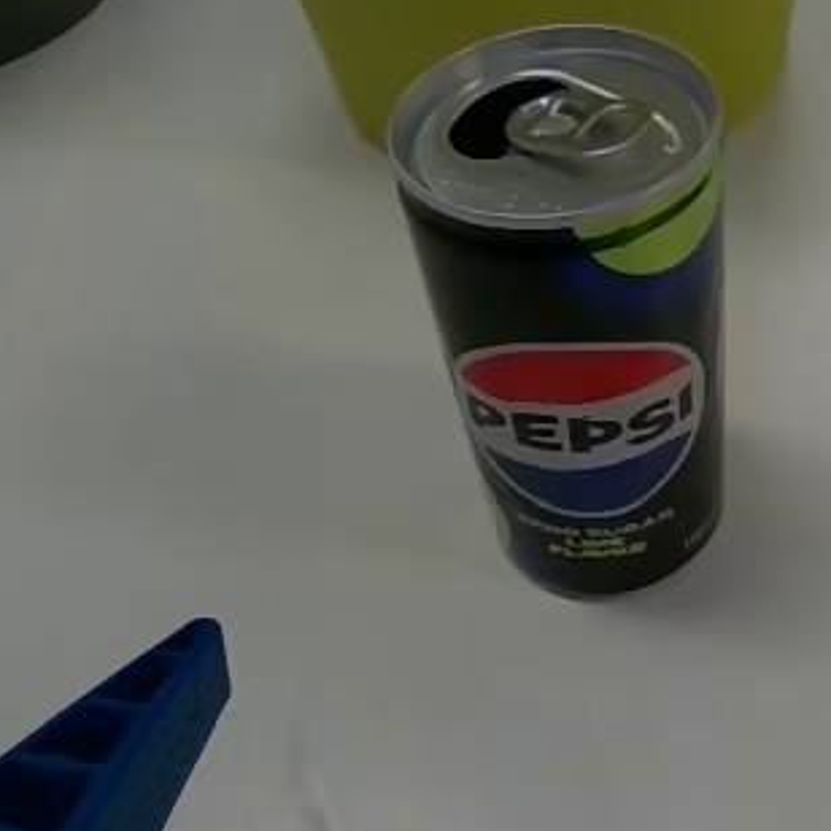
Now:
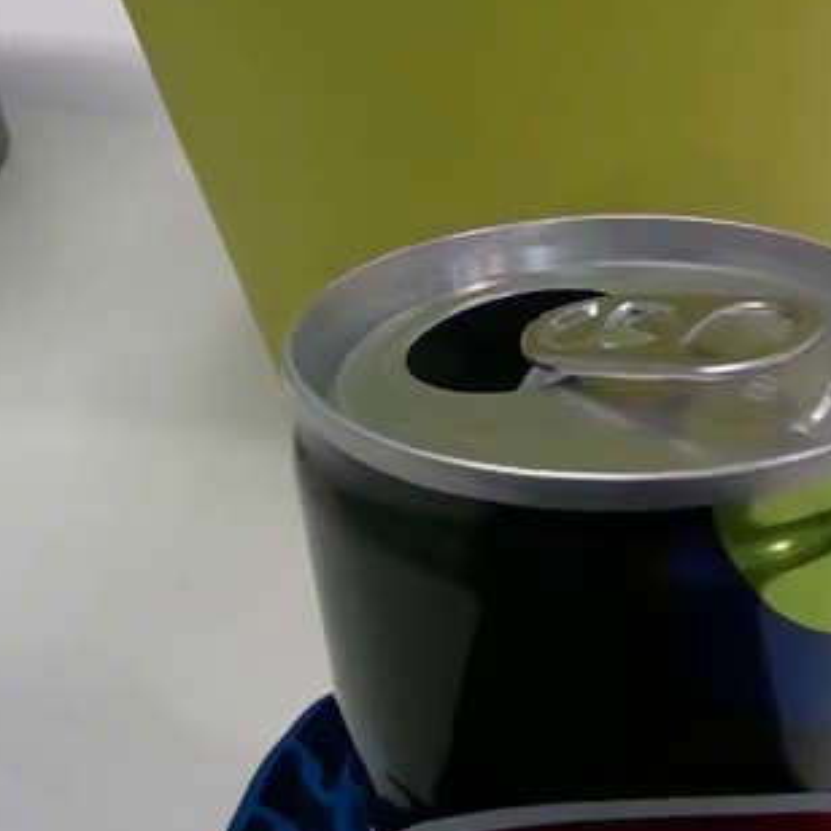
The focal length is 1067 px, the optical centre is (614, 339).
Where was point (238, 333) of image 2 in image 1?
[323, 101]
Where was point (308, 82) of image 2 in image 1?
out of view
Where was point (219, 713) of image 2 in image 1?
[329, 346]
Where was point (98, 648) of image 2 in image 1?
[242, 310]
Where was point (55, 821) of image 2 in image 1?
[227, 405]
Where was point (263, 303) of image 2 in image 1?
[343, 70]
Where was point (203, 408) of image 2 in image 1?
[301, 156]
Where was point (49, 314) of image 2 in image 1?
[175, 90]
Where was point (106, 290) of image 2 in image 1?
[217, 71]
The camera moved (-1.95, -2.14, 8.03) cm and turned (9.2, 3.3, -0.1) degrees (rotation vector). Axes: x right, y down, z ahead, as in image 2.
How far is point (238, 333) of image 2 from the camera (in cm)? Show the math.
In image 1: (323, 101)
Lens distortion: small
Without the rotation = (323, 101) rotated by (-9.2, -3.3, 0.1) degrees = (263, 273)
Disparity in y = 273 - 333 = -60 px
Pixels from centre = 273 - 339 = -66 px
Depth = (focal length * move down - pixels from centre * move ahead) / disparity = (1067 * (-2.14) - (-66) * 8.03) / (-60) = (-2283.38 - (-529.98)) / (-60) = -1753.4 / (-60) = 29.2 cm
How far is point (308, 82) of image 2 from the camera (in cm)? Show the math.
In image 1: out of view, so can't triangulate
Depth ~ 18.4 cm
